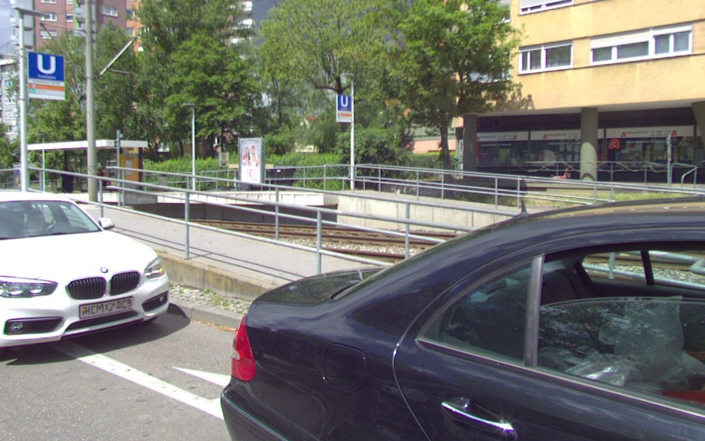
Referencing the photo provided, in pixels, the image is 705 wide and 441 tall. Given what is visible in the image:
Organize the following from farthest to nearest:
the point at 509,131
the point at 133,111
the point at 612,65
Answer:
the point at 133,111
the point at 509,131
the point at 612,65

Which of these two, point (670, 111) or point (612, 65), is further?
point (670, 111)

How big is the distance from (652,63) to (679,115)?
457 cm

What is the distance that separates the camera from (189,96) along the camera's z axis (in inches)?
1916

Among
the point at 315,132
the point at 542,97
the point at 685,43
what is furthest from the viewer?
the point at 315,132

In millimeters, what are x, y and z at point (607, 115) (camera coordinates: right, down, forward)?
(12669, -5138, 28173)

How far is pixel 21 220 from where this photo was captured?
652cm

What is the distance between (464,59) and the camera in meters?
23.5

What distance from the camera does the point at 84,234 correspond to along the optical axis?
5.68m

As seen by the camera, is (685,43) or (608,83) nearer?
(685,43)

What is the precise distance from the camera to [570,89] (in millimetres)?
25288

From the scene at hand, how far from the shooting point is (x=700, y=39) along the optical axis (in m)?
22.0

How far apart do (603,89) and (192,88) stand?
36.5m

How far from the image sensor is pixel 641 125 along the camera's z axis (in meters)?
27.1

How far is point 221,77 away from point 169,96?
10.6 meters

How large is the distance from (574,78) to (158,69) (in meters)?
42.2

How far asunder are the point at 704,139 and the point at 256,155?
20252mm

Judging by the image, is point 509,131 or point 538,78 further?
point 509,131

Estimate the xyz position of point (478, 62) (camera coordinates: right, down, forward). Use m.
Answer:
(5.16, -6.32, 22.63)

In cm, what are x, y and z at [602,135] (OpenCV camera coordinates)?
(1238, -416, 2815)

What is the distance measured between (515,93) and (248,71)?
3208 centimetres

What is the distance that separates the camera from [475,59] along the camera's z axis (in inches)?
925

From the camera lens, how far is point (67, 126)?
5421 cm
